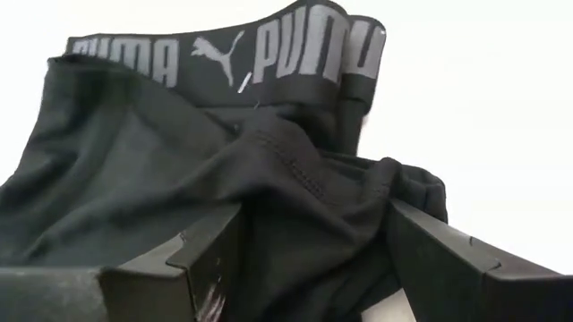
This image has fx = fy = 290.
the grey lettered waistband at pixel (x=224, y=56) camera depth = 6 inches
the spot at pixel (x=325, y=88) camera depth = 5 inches
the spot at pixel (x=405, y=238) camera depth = 4 inches
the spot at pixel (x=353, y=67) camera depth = 5 inches
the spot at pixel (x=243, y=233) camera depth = 4 inches
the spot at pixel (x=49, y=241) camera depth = 5 inches
